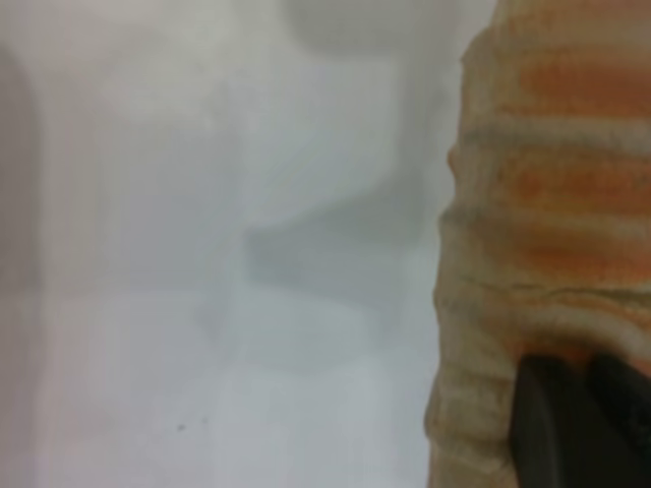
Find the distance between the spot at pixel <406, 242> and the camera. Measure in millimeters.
~220mm.
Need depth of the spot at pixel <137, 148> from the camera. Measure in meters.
~0.202m.
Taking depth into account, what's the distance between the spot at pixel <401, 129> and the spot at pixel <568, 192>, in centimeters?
~11.0cm.
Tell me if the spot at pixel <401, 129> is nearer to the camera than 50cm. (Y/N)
Y.
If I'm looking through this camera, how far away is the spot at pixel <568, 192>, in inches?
~4.0in.
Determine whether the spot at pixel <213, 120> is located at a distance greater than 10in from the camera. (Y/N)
N.
